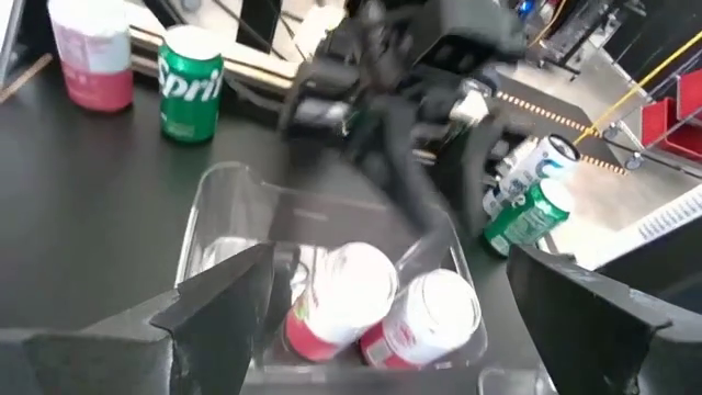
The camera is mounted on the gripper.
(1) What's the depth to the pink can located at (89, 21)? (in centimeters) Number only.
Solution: 34.0
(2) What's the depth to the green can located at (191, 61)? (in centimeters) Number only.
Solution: 35.9
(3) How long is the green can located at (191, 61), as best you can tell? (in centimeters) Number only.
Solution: 12.9
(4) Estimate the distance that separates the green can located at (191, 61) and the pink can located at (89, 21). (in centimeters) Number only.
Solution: 9.9
